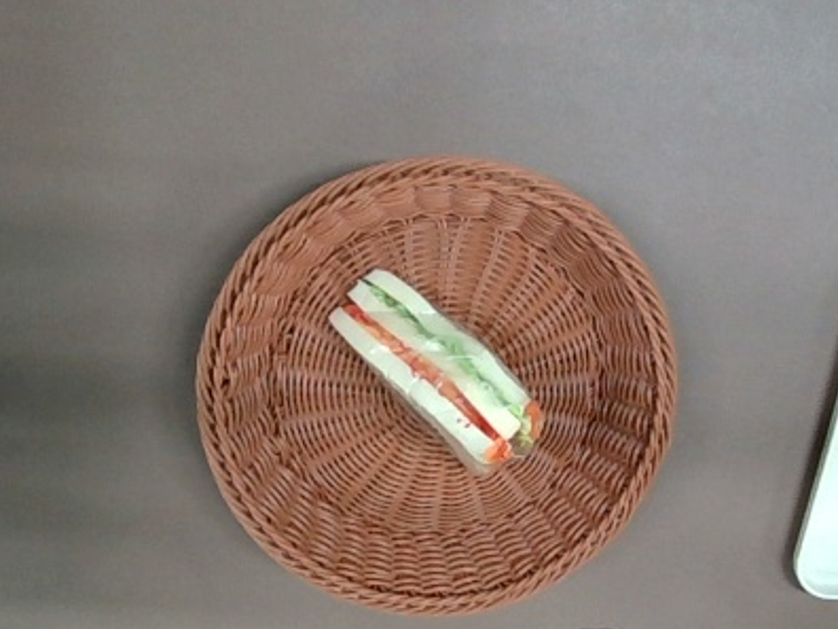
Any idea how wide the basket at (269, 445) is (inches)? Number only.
11.5
